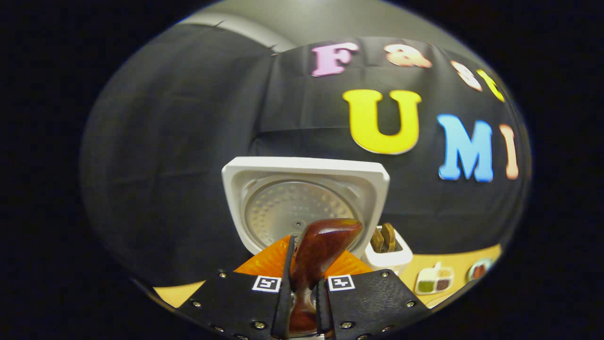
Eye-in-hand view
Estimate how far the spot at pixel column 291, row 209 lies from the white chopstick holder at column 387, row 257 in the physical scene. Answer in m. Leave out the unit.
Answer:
0.254
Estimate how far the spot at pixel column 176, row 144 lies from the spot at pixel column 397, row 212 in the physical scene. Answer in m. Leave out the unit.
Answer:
1.080
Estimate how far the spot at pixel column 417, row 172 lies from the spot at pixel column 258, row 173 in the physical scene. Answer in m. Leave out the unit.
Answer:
0.569
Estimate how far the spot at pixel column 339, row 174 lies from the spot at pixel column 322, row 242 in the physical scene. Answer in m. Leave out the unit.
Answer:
0.119
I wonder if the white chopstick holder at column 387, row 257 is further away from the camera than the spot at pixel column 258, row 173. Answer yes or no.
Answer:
Yes.
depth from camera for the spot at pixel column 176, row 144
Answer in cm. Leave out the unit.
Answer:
56.0
